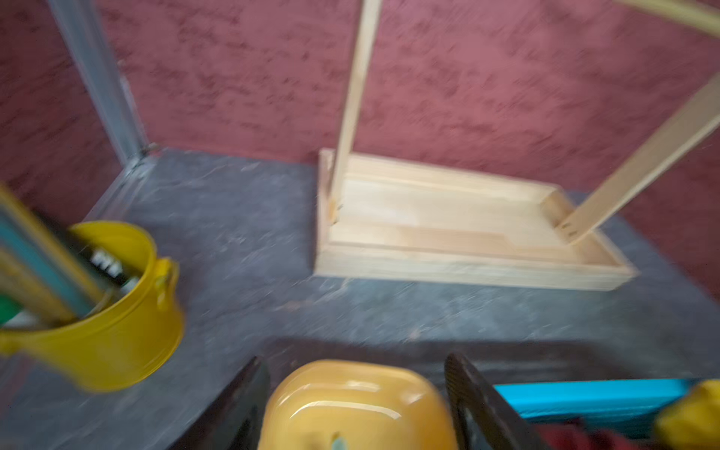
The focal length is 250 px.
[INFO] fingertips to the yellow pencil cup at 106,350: 23 cm.
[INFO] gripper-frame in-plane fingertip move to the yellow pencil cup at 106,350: 20 cm to the left, then 8 cm down.
